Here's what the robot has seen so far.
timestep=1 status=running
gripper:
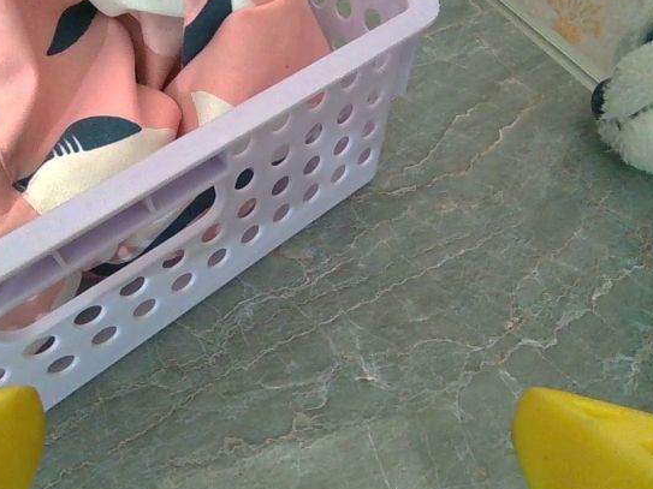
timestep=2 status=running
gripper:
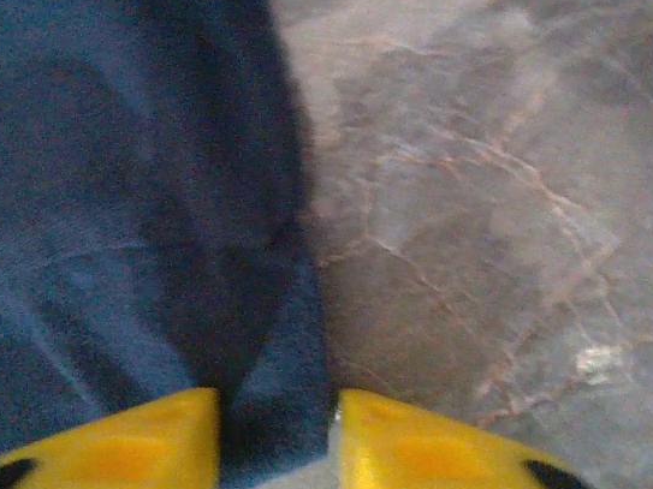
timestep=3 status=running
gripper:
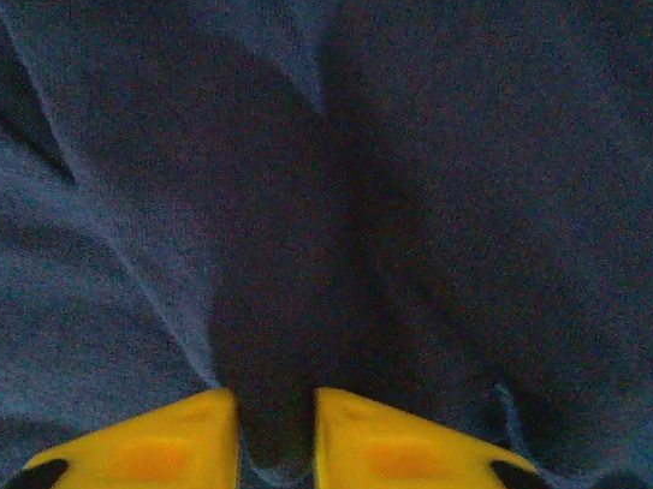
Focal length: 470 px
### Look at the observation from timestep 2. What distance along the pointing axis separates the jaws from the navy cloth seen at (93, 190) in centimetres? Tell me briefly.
1.5 cm or so.

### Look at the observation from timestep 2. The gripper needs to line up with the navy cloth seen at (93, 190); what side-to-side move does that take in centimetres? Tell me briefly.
For the navy cloth seen at (93, 190): 3.6 cm left.

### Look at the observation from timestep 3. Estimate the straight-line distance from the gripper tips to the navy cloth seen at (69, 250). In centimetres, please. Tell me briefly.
I'd put it at 5.5 cm.

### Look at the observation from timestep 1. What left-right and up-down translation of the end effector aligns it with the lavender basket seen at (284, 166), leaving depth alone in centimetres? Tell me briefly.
0.2 cm right and 2.5 cm up to line up with the lavender basket seen at (284, 166).

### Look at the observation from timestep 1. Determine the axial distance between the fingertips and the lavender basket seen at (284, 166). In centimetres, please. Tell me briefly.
Roughly 8.0 cm.

